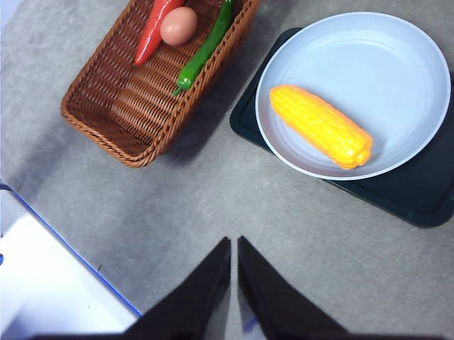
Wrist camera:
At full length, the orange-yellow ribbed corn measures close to 0.13 m.
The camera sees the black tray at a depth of 0.32 m.
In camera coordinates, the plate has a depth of 0.37 m.
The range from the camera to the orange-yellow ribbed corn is 0.33 m.
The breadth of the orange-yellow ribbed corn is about 0.04 m.
